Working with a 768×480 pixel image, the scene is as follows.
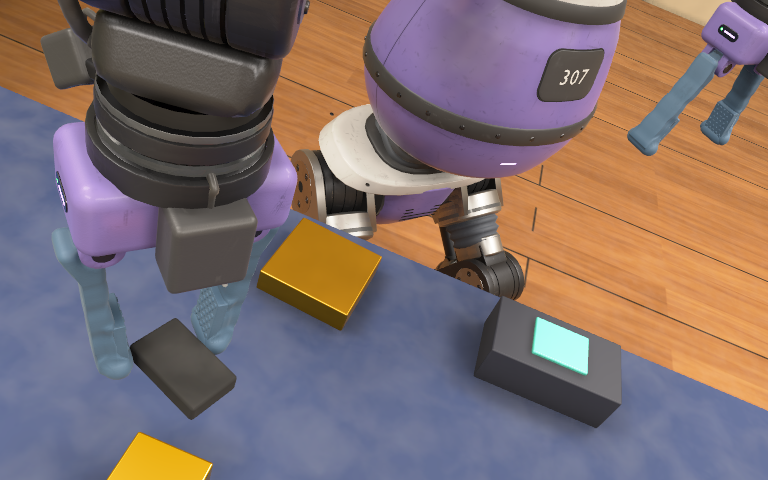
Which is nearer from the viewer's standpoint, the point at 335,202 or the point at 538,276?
the point at 335,202

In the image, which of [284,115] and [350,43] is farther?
[350,43]

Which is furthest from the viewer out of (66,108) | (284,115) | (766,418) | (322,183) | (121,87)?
(284,115)

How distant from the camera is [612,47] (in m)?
0.967

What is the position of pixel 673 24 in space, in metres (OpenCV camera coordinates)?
(1.861, -1.385, 4.136)

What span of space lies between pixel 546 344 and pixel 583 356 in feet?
0.134

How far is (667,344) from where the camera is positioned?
1956 mm

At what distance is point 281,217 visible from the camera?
0.278m

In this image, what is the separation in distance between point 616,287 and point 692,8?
9.942ft

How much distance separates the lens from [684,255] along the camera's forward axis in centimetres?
232.1

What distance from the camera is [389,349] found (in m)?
0.662

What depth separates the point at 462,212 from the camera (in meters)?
1.372

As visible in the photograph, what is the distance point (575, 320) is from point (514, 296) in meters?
0.565

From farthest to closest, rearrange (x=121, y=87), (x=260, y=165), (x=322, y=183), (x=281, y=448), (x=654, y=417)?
1. (x=322, y=183)
2. (x=654, y=417)
3. (x=281, y=448)
4. (x=260, y=165)
5. (x=121, y=87)

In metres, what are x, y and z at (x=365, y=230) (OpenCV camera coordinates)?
(-0.035, -0.018, 1.224)

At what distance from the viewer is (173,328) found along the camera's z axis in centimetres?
34.4

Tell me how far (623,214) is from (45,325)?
218.4 centimetres

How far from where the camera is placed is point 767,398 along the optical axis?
6.293 ft

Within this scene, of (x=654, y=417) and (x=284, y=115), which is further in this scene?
(x=284, y=115)

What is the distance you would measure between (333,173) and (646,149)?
694mm

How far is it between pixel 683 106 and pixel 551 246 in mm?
1609

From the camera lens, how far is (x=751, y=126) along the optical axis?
3.336 metres

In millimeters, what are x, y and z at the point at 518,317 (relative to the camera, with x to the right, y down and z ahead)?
(142, 82, 677)
